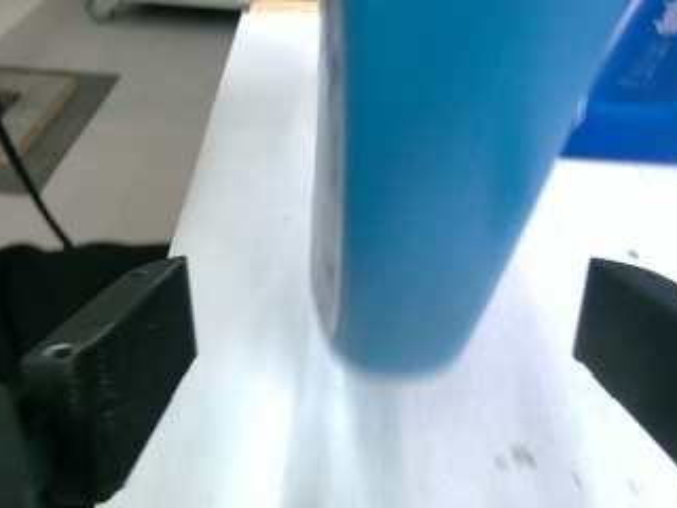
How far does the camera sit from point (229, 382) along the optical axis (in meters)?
0.198

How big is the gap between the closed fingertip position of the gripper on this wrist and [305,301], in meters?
0.119

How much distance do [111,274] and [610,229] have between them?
1.125 feet

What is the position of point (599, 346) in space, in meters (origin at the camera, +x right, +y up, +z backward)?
(0.052, -0.018, -0.090)

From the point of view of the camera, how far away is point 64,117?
4.925 ft

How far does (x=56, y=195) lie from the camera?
126.1cm

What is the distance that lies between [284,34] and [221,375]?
1.101 feet

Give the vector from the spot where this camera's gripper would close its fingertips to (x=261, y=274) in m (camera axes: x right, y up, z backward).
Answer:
(-0.049, -0.004, -0.125)

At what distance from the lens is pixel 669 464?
7.23 inches

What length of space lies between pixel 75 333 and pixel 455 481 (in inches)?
6.19

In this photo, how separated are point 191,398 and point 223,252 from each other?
3.19 inches

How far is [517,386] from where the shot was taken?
0.203 metres

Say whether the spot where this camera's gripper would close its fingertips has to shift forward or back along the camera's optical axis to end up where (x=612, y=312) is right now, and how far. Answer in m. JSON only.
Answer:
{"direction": "back", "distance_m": 0.026}

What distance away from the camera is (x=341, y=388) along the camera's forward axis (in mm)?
199

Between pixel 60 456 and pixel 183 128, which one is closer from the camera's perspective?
pixel 60 456

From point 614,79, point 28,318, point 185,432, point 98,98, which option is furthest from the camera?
point 98,98

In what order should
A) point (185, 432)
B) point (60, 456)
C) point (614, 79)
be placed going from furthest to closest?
point (614, 79)
point (185, 432)
point (60, 456)

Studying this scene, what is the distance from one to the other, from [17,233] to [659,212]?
4.278ft

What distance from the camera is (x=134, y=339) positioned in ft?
0.243

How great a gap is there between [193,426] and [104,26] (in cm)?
224.7

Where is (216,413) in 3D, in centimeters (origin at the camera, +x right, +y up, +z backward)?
(-5.0, -6.6, -18.9)

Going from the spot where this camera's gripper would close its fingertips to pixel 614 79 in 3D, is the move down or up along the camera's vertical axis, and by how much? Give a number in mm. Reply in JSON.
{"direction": "up", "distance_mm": 110}

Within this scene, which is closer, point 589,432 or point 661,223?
point 589,432

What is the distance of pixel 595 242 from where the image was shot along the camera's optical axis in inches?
10.35

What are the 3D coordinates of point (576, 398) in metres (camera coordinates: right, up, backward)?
(0.105, -0.064, -0.200)

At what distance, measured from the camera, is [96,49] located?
180.6 cm

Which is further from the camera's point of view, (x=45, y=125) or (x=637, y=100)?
(x=45, y=125)
